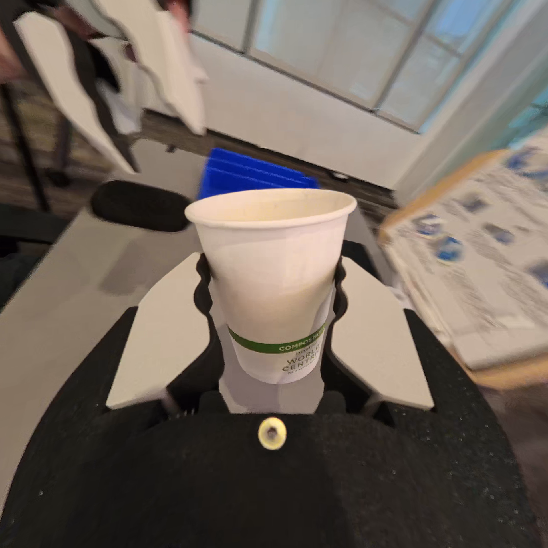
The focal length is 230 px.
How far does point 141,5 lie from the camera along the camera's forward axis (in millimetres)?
120

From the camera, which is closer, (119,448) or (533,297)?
(119,448)

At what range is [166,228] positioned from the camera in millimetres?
471

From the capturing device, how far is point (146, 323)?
0.079m

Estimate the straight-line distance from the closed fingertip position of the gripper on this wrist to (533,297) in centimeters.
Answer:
35.5

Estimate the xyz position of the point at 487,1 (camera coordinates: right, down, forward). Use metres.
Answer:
(1.926, -2.456, 2.075)

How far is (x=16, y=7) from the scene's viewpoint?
0.129 metres

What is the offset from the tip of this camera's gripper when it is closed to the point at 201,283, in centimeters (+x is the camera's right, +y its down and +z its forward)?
(-3.1, 1.4, -4.3)

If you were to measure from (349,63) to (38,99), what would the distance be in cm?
287.2

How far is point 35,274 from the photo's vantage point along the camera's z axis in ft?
1.115

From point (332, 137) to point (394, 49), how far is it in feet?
2.963

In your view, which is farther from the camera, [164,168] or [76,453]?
[164,168]

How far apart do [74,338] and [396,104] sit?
11.415 ft

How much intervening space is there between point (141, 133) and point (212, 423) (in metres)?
2.753

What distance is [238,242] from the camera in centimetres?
9.3

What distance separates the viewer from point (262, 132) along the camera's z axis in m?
2.658

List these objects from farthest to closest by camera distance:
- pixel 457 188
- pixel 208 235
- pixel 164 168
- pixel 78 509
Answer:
pixel 164 168, pixel 457 188, pixel 208 235, pixel 78 509

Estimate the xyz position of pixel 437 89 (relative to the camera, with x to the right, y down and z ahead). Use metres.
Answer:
(1.817, -2.048, 2.548)

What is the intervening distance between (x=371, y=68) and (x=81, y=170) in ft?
9.238

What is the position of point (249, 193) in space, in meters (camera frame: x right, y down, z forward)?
(-0.016, -0.052, 0.148)

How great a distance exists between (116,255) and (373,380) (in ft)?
1.515

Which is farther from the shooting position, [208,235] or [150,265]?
[150,265]

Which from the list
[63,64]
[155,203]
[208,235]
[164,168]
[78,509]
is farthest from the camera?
[164,168]

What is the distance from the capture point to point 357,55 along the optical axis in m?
2.277

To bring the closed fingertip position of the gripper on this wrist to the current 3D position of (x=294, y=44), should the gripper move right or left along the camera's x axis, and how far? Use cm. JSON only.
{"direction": "right", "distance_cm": 19.9}

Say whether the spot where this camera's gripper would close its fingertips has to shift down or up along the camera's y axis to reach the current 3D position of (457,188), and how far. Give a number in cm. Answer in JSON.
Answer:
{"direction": "up", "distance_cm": 14.2}

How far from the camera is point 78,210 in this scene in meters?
1.352
